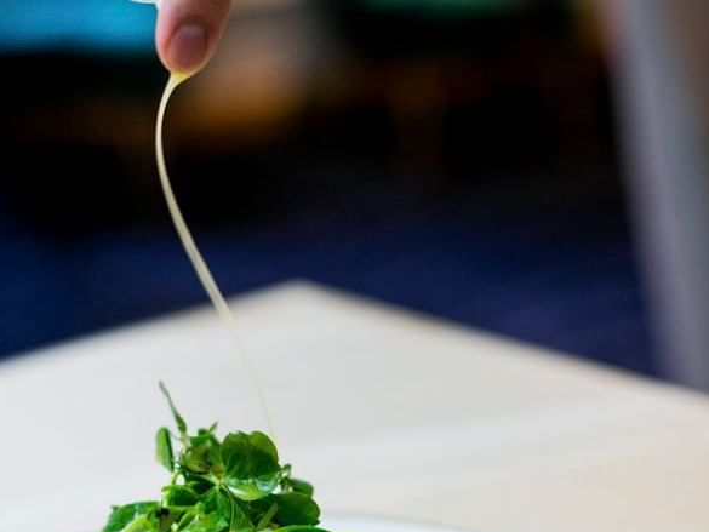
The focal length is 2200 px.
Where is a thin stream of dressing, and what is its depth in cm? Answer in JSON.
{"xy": [196, 255], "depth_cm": 69.4}
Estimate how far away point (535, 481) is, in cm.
91.2
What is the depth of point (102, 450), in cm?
97.2
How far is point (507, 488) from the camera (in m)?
0.902
